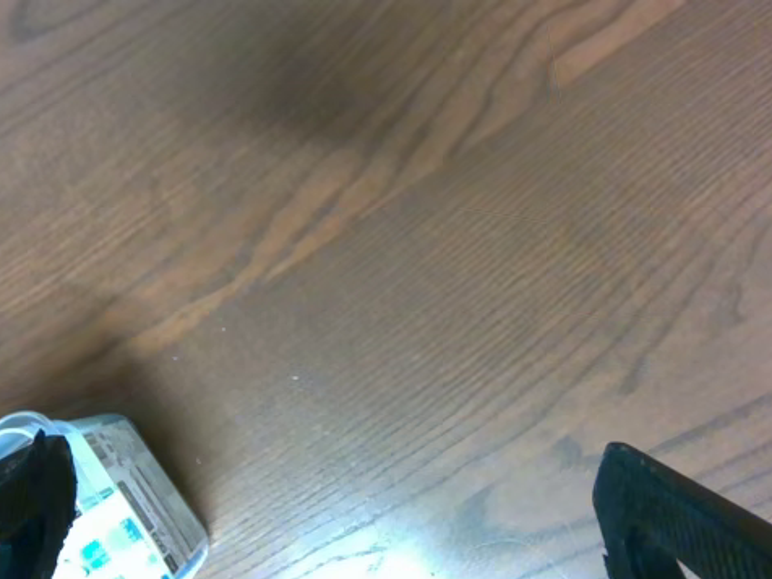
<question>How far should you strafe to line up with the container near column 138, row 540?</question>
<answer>For the container near column 138, row 540: 10.4 centimeters to the left.</answer>
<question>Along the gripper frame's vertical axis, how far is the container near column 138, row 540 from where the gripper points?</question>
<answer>The TCP, moving up or down in the gripper frame to center on the container near column 138, row 540, needs to go 16.3 centimeters down.</answer>
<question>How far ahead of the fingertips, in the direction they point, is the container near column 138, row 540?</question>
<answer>Approximately 12.3 centimeters.</answer>
